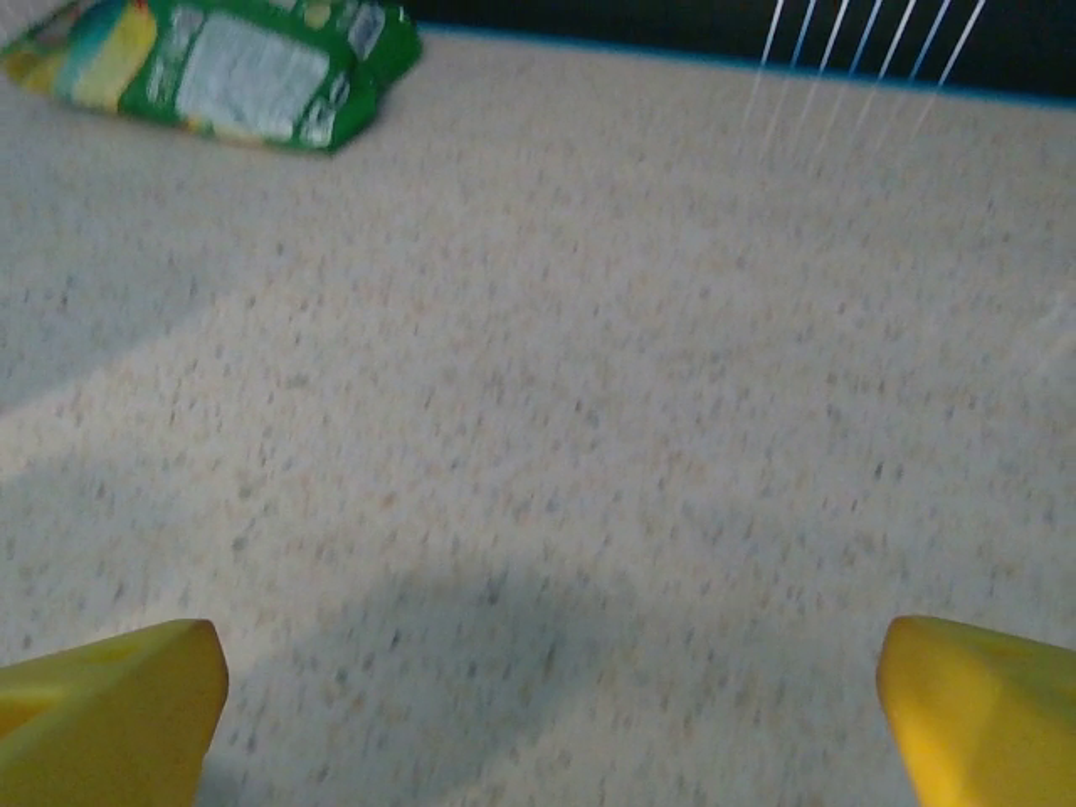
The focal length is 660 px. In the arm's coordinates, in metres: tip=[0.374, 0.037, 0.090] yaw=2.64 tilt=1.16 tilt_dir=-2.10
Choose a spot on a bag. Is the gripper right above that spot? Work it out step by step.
Bag: pixel (221, 64)
Going straight down, the gripper lands at: (529, 775)
Error right in the picture: about -0.152 m
Error up in the picture: about 0.294 m
Picture right, in the arm's axes = (cos(yaw), sin(yaw)) = (cos(2.64), sin(2.64)) = (-0.877, 0.481)
Picture up, in the arm's axes = (-sin(yaw), cos(yaw)) = (-0.481, -0.877)
Move = error right * picture right + error up * picture up = -0.152 * (-0.877, 0.481) + 0.294 * (-0.481, -0.877) = (-0.008, -0.331) m
Goal = tip + move = (0.374, 0.037) + (-0.008, -0.331) = (0.366, -0.294) m
Length of the move = sqrt((-0.008)^2 + (-0.331)^2) = 0.331 m
Lined up (within 0.02 m)? 0.331 >= 0.02, so no
